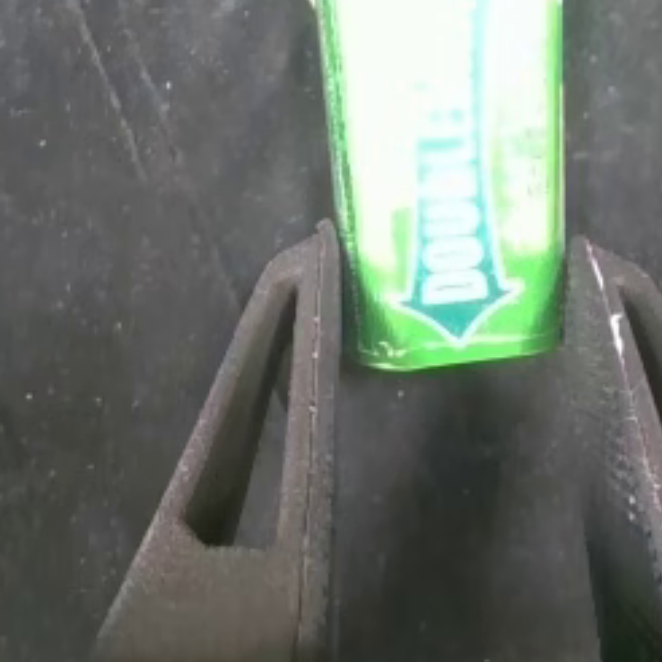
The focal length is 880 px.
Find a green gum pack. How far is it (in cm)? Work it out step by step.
Location: (434, 90)
Edges: (326, 95), (560, 93)
Span in the image = sqrt((560 - 326)^2 + (95 - 93)^2) = 234 px
Real span ≈ 3.0 cm
Depth = focal length * real span / span in the image = 880 * 3.0 / 234 = 11.3 cm
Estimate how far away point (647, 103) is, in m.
0.128
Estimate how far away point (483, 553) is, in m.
0.149
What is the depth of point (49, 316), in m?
0.126
